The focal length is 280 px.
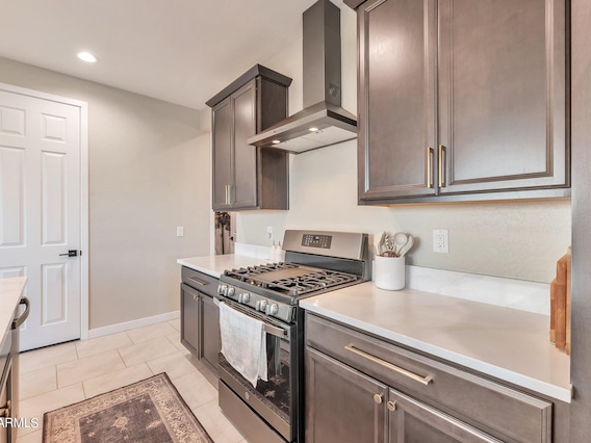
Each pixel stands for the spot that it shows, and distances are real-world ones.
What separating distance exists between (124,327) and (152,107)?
2605 millimetres

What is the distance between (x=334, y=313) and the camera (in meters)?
1.20

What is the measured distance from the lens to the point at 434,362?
905 mm

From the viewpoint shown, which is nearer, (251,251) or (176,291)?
(251,251)

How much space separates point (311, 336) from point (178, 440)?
1159 millimetres

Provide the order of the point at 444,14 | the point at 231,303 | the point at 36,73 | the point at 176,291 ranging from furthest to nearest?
the point at 176,291 > the point at 36,73 > the point at 231,303 > the point at 444,14

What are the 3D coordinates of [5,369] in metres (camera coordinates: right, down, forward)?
(-1.02, 0.52, 1.01)

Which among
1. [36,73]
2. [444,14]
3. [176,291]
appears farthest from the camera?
[176,291]

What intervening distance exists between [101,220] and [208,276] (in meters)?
1.82

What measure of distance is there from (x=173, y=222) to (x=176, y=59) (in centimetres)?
188

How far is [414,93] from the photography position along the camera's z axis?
1.28m

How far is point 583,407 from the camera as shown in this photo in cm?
67

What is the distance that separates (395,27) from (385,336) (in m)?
1.40

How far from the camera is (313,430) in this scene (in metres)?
1.31

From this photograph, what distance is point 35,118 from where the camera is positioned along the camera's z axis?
9.11 ft

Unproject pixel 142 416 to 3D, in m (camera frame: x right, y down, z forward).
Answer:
(-1.02, 1.30, 1.90)

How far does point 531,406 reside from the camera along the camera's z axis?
73 centimetres

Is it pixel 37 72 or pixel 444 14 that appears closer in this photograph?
pixel 444 14

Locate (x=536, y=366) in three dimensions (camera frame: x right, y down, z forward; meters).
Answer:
(0.66, 0.40, 0.77)

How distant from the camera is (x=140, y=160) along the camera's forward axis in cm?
337

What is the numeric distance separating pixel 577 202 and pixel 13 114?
13.1ft

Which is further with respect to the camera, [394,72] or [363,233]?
[363,233]

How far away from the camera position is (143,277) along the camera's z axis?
3399 mm
